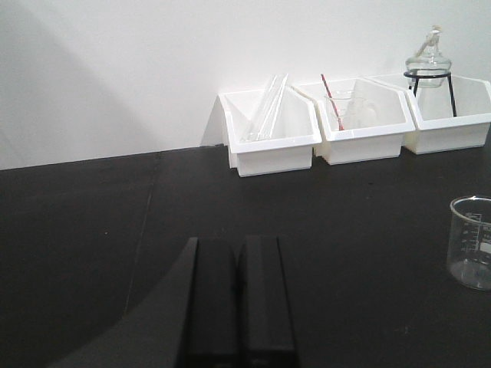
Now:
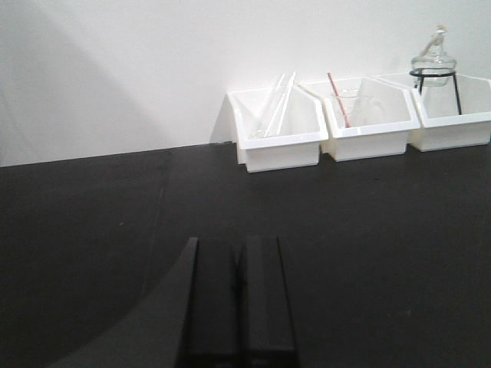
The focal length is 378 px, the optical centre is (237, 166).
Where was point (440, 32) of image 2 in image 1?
[435, 32]
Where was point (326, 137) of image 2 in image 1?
[319, 140]
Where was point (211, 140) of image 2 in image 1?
[202, 143]
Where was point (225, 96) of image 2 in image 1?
[216, 97]
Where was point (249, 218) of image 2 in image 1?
[240, 225]
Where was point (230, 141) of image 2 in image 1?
[222, 144]
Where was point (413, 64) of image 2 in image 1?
[408, 65]
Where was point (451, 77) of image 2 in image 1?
[446, 79]
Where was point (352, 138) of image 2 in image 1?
[346, 141]
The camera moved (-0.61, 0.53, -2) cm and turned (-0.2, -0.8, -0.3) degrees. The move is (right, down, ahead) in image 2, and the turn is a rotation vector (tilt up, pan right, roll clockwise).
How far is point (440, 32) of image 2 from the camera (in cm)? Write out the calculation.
Match in image 1: (435, 32)
Lens distortion: small
With the camera's turn undone = (435, 32) rotated by (0.2, 0.8, 0.3) degrees = (443, 31)
Parallax in x = 443 - 440 = 3 px, too small to triangulate
Estimated depth ≈ 69.3 cm
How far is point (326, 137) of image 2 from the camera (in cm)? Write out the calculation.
Match in image 1: (319, 140)
Lens distortion: small
With the camera's turn undone = (319, 140) rotated by (0.2, 0.8, 0.3) degrees = (325, 139)
Parallax in y = 139 - 137 = 2 px, too small to triangulate
Estimated depth ≈ 63.8 cm
